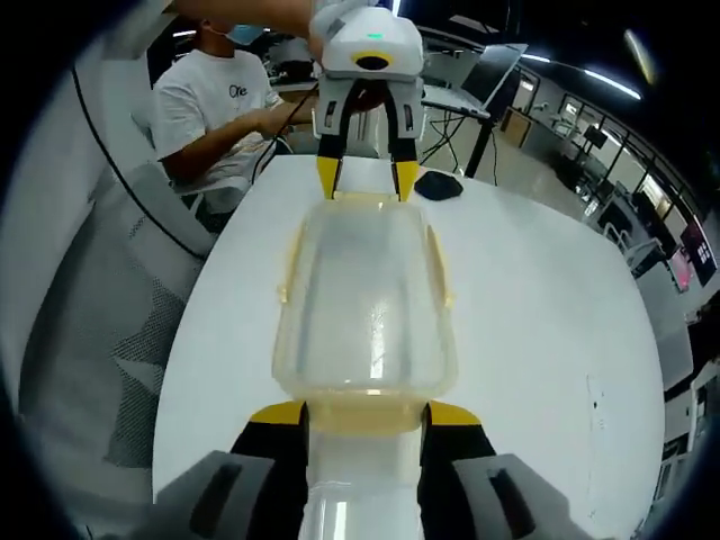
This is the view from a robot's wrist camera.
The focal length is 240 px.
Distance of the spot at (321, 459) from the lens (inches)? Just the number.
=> 6.7
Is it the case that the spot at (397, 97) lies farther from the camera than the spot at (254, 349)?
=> No
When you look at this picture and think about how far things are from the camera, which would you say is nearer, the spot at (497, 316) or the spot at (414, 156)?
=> spot at (414, 156)
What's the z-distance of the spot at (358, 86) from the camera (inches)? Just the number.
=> 6.3
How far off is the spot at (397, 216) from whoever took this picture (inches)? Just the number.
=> 7.9
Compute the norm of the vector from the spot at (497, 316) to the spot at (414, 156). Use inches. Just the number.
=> 8.5
